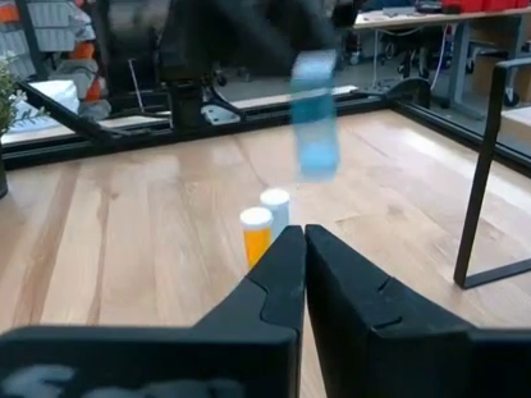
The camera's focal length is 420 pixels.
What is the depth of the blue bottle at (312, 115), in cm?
23.0
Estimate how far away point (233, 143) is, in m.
0.658
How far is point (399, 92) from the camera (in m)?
0.756
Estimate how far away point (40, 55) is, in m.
2.367
